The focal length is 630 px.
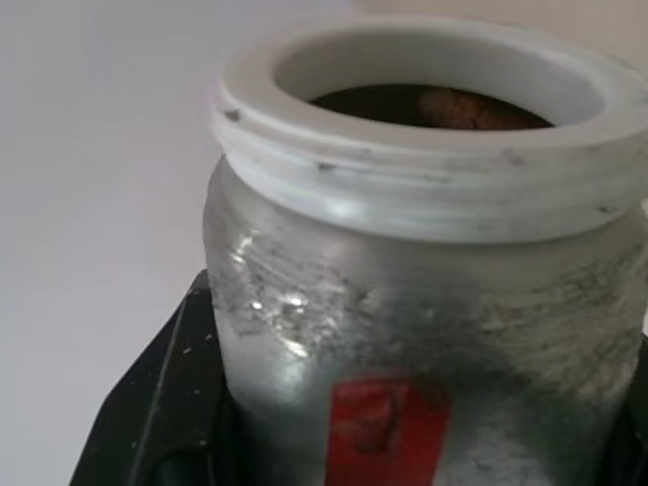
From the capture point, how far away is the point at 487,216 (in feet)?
0.17

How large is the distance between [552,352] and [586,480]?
19 millimetres

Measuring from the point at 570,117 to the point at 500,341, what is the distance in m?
0.03

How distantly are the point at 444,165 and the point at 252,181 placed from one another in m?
0.02

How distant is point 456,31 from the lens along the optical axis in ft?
0.22

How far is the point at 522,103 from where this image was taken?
67 millimetres

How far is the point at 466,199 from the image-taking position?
5.0 centimetres

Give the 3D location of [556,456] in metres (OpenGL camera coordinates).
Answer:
(0.022, -0.021, -0.061)

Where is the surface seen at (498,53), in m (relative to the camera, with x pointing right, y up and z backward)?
(0.018, 0.020, -0.066)

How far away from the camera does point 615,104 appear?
2.32 inches

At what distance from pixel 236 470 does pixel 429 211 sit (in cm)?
3.5

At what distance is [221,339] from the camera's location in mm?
64

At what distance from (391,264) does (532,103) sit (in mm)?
27

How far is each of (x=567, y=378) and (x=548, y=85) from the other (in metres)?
0.03

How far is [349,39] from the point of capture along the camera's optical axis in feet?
0.22

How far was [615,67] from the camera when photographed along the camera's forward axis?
0.06m

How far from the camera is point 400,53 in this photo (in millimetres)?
68

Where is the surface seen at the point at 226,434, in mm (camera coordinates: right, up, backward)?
(-10, -19, -63)
